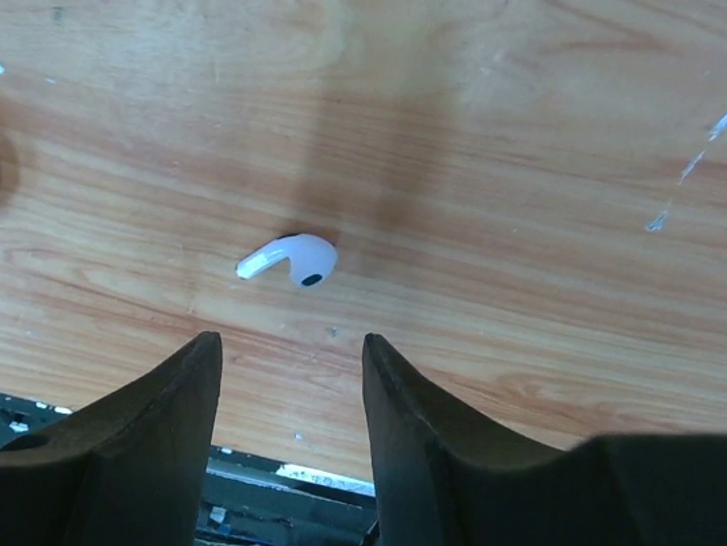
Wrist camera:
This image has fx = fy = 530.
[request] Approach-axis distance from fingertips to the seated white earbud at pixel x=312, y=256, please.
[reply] 2.8 cm from the fingertips.
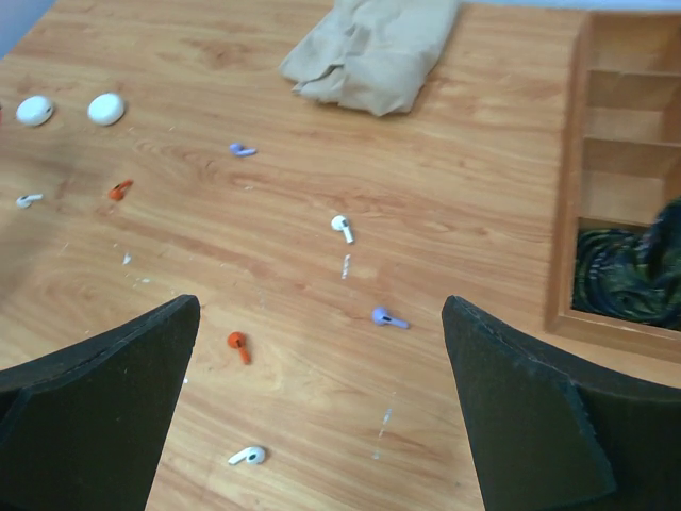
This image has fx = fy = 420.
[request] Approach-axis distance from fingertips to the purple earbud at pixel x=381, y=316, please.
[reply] 11.4 cm from the fingertips.
